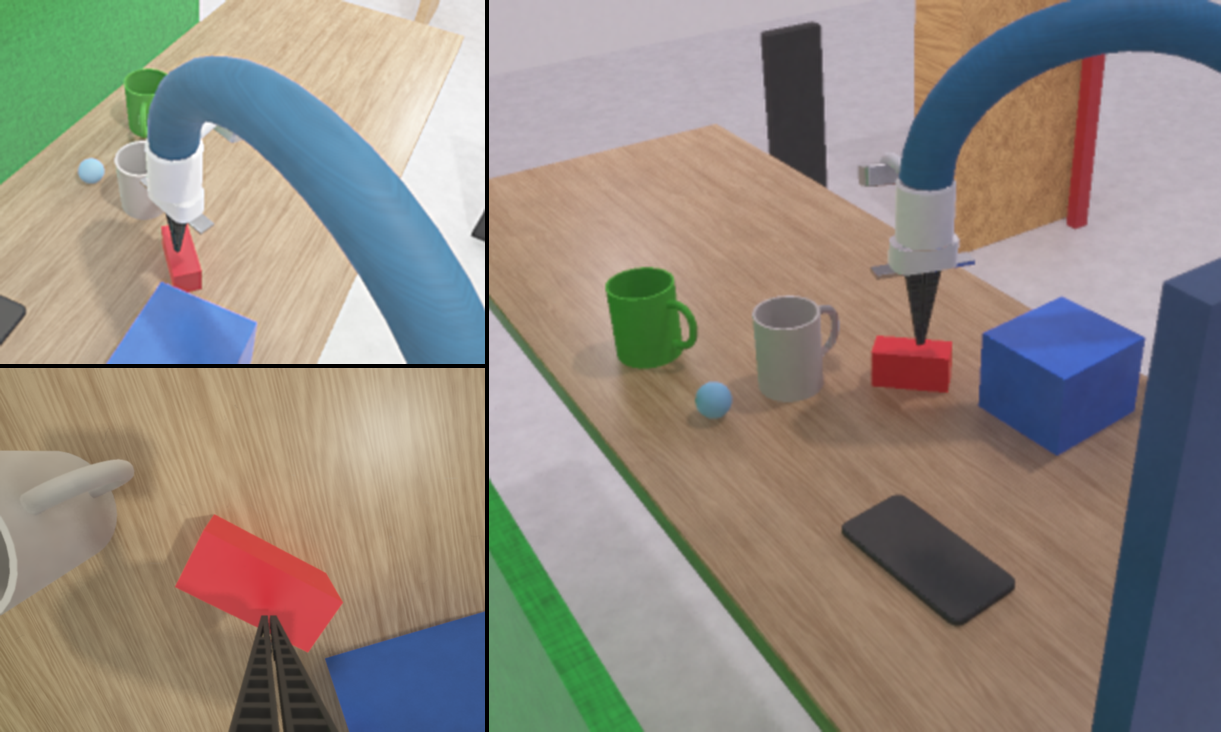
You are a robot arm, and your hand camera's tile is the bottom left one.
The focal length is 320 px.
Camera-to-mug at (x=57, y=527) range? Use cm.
14.9 centimeters
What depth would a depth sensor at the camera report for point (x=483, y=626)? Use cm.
21.0 centimeters
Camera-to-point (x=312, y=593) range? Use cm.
17.6 centimeters
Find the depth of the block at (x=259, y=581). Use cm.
17.5 centimeters
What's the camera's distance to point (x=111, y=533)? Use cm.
21.3 centimeters
